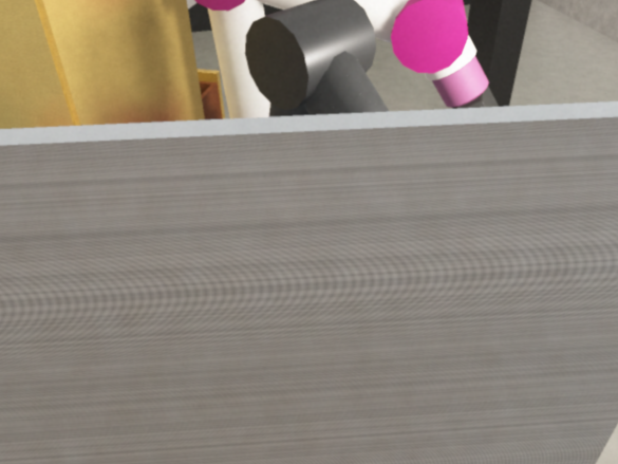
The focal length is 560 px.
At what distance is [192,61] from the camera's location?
0.904 meters

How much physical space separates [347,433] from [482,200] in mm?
278

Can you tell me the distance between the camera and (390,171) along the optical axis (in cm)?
34.9

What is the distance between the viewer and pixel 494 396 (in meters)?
0.508

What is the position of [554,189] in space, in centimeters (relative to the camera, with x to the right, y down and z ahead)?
(16.0, -2.8, 36.5)

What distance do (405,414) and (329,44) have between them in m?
0.378

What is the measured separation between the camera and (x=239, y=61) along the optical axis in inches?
32.32

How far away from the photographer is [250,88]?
0.847m

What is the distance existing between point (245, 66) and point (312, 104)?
10.16 inches

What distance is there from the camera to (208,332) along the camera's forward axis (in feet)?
1.416

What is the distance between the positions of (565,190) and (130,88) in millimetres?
578

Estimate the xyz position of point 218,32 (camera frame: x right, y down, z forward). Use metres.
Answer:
(-0.131, -0.288, 0.803)

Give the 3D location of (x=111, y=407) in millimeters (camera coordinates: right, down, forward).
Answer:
(-169, 150, 484)

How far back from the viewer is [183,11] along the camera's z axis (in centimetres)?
84.8

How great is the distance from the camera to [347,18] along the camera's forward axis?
608 mm

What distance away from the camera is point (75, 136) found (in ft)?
1.076
